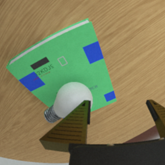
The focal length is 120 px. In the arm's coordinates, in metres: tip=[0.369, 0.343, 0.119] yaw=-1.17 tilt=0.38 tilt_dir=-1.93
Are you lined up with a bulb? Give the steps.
Bulb: at (67, 101)
Where the gripper would land: (99, 63)
Offset right in the image ≈ -0.053 m
Offset up in the image ≈ -0.017 m
Image right, in the arm's axes = (cos(yaw), sin(yaw)) = (cos(-1.17), sin(-1.17)) = (0.390, -0.921)
Image up, in the arm's axes = (-sin(yaw), cos(yaw)) = (0.921, 0.390)
Move = offset right × image right + offset up × image up = -0.053 × (0.390, -0.921) + (-0.017) × (0.921, 0.390) = (-0.036, 0.042) m
New position = tip + move = (0.369, 0.343) + (-0.036, 0.042) = (0.333, 0.385) m
Distance to move = √((-0.036)² + 0.042²) = 0.055 m
Lined up (within 0.02 m)? 0.055 ≥ 0.02, so no
